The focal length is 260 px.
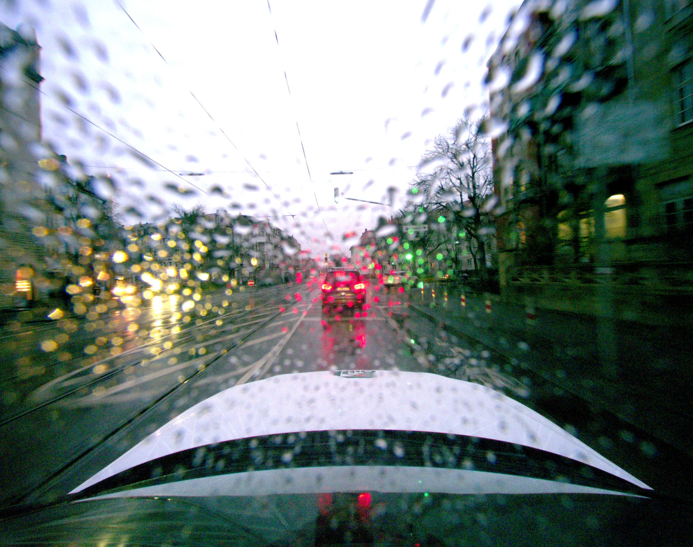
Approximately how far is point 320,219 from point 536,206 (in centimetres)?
1890

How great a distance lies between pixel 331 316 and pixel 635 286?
8.12 meters

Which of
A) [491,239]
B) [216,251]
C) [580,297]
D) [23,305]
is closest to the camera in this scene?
[580,297]

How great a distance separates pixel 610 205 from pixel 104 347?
19676 millimetres

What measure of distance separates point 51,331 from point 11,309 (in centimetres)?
1192

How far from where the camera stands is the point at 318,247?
92.1 feet

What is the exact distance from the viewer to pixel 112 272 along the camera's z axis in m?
40.6

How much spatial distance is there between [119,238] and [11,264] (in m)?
22.1

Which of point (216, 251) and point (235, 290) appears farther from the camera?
point (216, 251)

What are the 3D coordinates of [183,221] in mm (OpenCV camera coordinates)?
(-22490, -6697, 34666)

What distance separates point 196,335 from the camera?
6.75 metres

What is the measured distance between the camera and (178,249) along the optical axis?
119ft

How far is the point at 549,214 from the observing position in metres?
12.5

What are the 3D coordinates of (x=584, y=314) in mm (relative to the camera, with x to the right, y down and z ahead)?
(6254, 1123, 6958)

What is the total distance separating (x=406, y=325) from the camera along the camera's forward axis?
767 cm

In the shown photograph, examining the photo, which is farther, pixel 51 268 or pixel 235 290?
pixel 235 290

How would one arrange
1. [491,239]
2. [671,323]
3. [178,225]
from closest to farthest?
[671,323], [491,239], [178,225]

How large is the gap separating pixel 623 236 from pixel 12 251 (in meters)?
32.6

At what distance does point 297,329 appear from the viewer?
7.16m

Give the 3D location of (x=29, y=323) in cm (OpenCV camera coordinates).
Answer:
(-1439, 225, 1157)

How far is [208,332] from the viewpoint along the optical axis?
7157 millimetres

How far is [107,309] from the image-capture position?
16376mm

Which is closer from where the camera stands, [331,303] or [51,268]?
[331,303]
